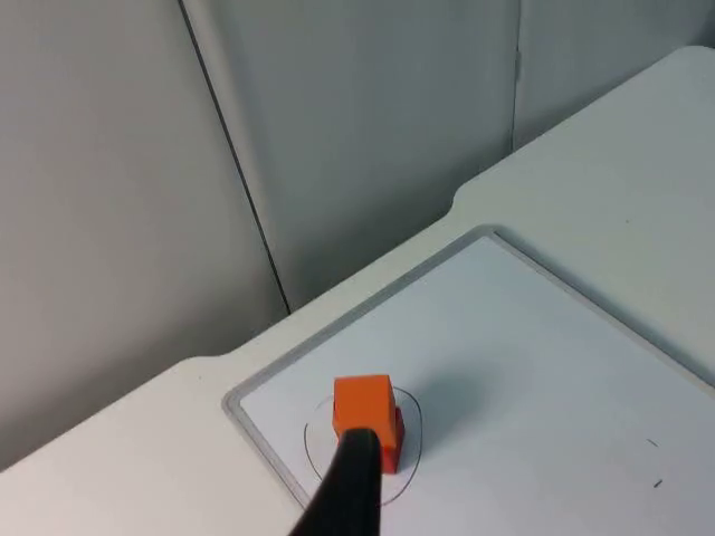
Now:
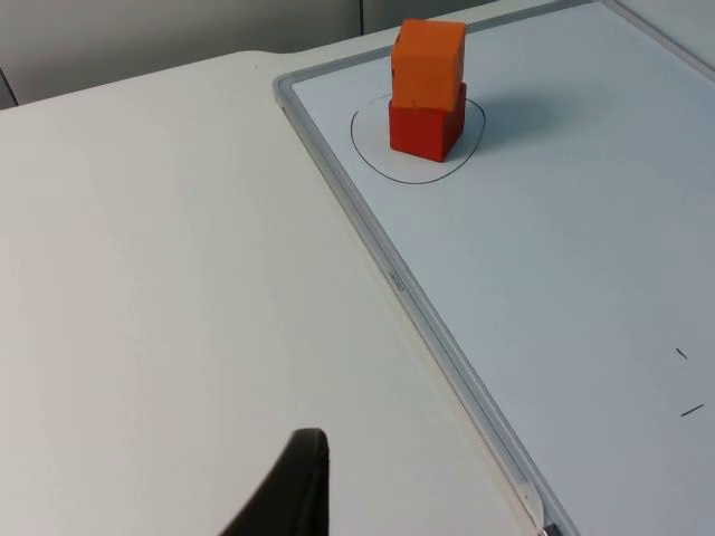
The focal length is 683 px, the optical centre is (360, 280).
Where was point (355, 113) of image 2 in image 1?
[306, 426]
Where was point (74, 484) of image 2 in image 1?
out of view
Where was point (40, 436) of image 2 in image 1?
out of view
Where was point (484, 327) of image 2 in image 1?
out of view
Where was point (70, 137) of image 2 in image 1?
[47, 514]
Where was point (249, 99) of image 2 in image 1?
[204, 425]
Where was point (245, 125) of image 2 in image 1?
[207, 460]
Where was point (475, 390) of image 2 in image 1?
out of view
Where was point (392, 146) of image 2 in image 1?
hidden
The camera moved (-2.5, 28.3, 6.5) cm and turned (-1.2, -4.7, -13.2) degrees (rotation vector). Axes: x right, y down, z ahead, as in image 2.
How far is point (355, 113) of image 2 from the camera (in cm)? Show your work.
Same point in image 1: (306, 426)
Lens distortion: small
Corrected for the turn = (306, 426) rotated by (1.2, 4.7, 13.2) degrees = (332, 401)
Parallax in y = 401 - 113 = 288 px
Pixels from centre = 401 - 280 = 121 px
Depth = (focal length * move down - pixels from centre * move ahead) / parallax = (683 * 28.3 - 121 * 6.5) / 288 = (19328.9 - 786.5) / 288 = 18542.4 / 288 = 64.4 cm
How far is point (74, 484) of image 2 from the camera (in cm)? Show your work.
Same point in image 1: out of view, so can't triangulate
Estimated depth ~ 42.1 cm
